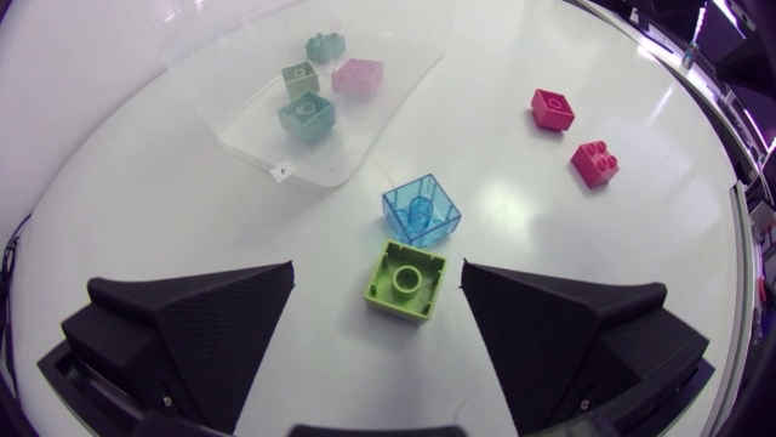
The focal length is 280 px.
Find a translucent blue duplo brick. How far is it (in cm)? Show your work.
Pixel: (421, 211)
Opposite edges: (408, 183), (435, 241)
Span in the image = sqrt((435 - 408)^2 + (241 - 183)^2) = 64 px
Physical span ≈ 3.5 cm
Distance from the camera = focal length * physical span / span in the image = 280 * 3.5 / 64 = 15.3 cm
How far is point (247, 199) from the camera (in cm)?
17.7
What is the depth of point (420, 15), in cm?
17.0
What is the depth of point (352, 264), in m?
0.151
